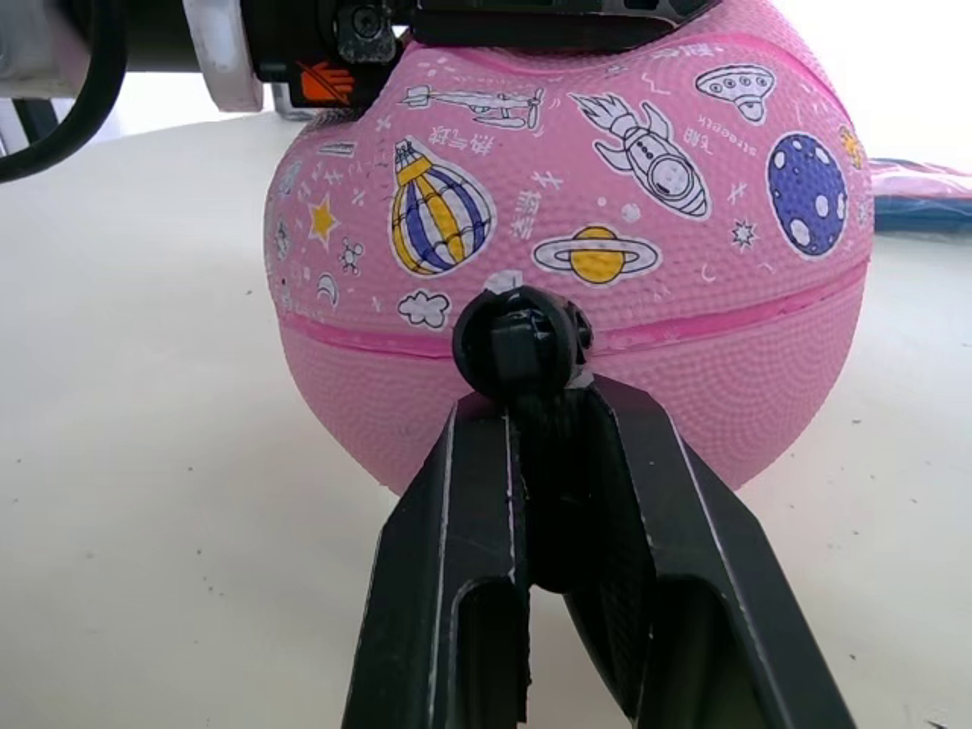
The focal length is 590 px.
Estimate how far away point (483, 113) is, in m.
0.108
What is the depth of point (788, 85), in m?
0.114
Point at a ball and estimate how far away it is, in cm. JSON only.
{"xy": [676, 183], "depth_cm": 10.2}
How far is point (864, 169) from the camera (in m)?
0.124
